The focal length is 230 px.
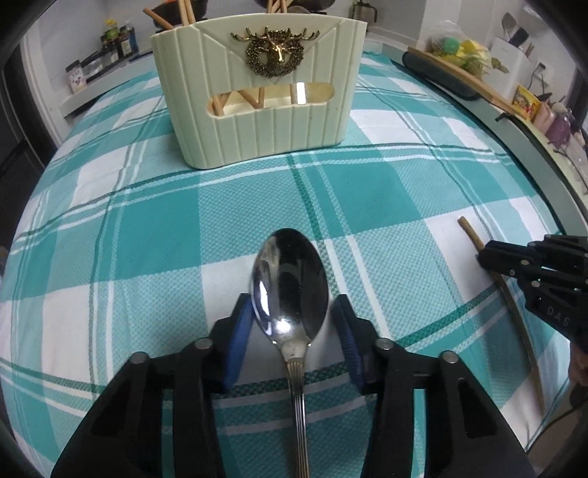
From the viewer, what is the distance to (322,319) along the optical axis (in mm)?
106

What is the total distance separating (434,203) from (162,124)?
317mm

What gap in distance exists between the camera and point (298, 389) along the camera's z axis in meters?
0.092

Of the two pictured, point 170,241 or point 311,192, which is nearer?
point 170,241

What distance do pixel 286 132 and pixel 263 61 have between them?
67mm

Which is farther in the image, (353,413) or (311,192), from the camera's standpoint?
(311,192)

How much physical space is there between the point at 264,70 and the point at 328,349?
17.4 cm

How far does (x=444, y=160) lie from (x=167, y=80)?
27.9cm

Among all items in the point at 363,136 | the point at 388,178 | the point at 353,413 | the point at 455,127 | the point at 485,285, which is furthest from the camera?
the point at 455,127

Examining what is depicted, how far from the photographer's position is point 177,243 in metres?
0.141

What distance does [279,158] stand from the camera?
18.5 centimetres

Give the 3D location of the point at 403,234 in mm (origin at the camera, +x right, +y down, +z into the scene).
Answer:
(81, -7, 151)

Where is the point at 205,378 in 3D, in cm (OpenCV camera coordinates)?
(-3.0, 4.6, 6.4)

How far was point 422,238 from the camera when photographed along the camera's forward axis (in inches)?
5.92

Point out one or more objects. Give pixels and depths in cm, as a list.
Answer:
- shiny metal spoon [290,290]: 10.9 cm
- cream utensil holder [264,121]: 15.6 cm

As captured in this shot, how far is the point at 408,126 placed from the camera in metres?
0.238

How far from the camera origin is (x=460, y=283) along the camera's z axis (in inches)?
5.19

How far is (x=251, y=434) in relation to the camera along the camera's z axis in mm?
85
